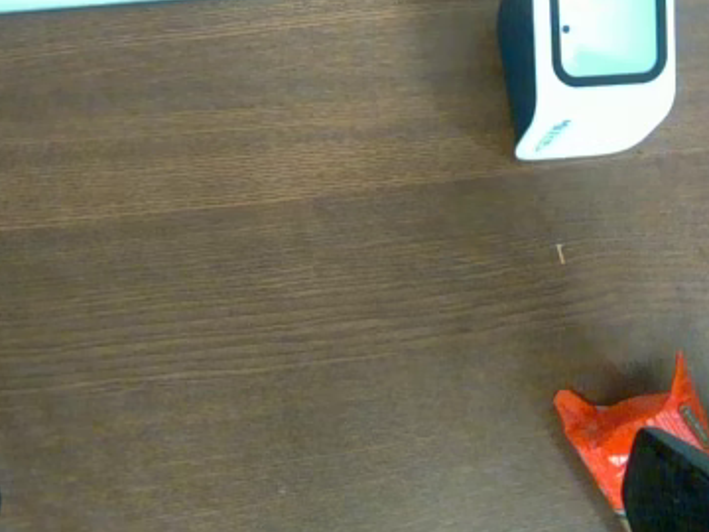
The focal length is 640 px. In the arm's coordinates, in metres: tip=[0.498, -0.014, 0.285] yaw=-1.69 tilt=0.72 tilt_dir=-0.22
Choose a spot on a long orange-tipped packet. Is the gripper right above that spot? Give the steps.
Long orange-tipped packet: at (599, 426)
Going straight down, the gripper lands at: (270, 425)
Error right in the picture ≈ 0.192 m
Error up in the picture ≈ 0.001 m
Picture right, in the arm's axes = (cos(yaw), sin(yaw)) = (cos(-1.69), sin(-1.69)) = (-0.119, -0.993)
Picture up, in the arm's axes = (-sin(yaw), cos(yaw)) = (0.993, -0.119)
Move = error right * picture right + error up * picture up = 0.192 * (-0.119, -0.993) + 0.001 * (0.993, -0.119) = (-0.022, -0.191) m
Goal = tip + move = (0.498, -0.014) + (-0.022, -0.191) = (0.476, -0.205) m
Length of the move = sqrt((-0.022)^2 + (-0.191)^2) = 0.192 m
Lined up (within 0.02 m)? 0.192 >= 0.02, so no
